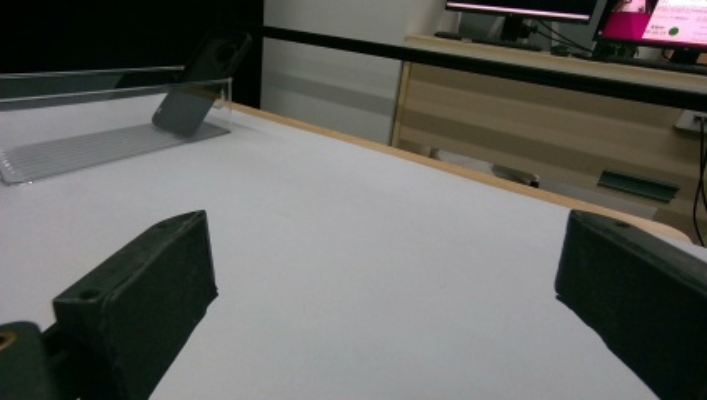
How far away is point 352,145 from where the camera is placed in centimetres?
51.1

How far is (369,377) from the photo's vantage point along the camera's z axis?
0.186m

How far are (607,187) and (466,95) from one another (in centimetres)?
60.8

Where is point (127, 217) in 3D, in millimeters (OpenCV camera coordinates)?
(-181, 14, 290)

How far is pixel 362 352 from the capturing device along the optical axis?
200 mm

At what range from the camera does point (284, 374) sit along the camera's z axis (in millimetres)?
181

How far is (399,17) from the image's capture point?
139.1cm

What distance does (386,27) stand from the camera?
142.6 cm

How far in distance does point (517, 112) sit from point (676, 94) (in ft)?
1.707

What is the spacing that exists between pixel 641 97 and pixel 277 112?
1484 mm

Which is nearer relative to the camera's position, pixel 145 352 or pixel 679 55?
pixel 145 352

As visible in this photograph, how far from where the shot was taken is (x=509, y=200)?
1.333 ft

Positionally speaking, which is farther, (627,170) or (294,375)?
(627,170)

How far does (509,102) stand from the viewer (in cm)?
135.1

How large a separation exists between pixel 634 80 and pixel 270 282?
1345 mm

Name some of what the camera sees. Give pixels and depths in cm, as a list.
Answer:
- phone (200, 82): 43.6 cm

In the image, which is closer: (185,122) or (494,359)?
(494,359)

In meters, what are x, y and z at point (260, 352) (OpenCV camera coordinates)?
(-0.049, 0.081, 0.192)
